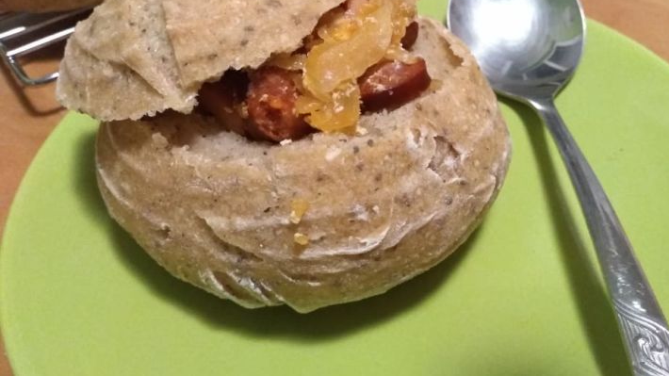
* **further back: the sliced sausage at (273, 106) or the spoon bowl at (517, 21):** The spoon bowl
* **point-to-point distance the bread lid at (192, 27)–the baked bread roll at (269, 179):** 45 mm
* **lens-to-bread lid distance:** 274 mm
